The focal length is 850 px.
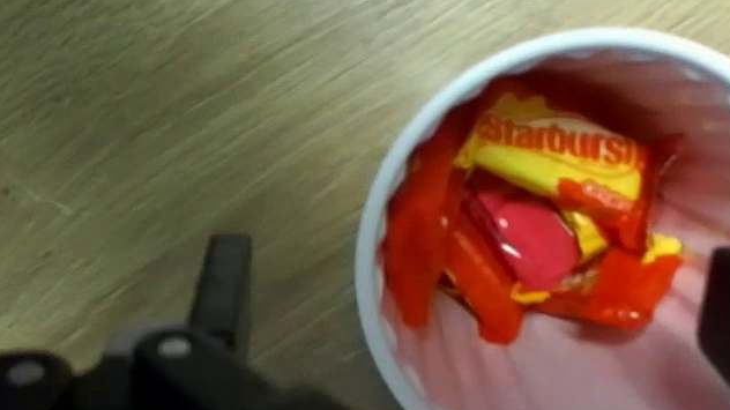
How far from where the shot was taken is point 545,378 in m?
0.24

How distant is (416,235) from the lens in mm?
213

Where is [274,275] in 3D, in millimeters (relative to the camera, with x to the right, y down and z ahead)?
(-32, 25, 297)

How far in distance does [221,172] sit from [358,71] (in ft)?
0.19

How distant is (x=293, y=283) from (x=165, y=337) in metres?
0.18

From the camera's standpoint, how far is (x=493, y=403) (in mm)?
218

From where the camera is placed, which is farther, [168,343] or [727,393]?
[727,393]

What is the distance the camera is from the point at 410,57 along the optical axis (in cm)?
28.5

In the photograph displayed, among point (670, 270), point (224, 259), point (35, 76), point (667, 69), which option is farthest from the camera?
point (35, 76)

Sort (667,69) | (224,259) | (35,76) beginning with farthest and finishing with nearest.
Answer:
(35,76) > (667,69) > (224,259)

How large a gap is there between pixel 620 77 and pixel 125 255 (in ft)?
0.57

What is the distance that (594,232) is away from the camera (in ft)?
0.78

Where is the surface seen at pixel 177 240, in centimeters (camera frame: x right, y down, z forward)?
(-6.6, 1.3, 29.3)

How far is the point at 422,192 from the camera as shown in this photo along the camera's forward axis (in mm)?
210

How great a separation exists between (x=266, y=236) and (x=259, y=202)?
0.01 metres

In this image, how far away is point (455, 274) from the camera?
0.829 feet

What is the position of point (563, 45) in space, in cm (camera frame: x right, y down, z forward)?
(4.0, -3.3, 17.7)

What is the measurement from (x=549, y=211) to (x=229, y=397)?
0.517 feet

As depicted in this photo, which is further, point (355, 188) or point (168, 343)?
point (355, 188)

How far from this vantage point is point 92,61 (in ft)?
0.92

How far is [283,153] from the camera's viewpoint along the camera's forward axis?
0.948ft

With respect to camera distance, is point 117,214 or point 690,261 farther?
point 117,214

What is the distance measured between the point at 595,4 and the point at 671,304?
0.11m
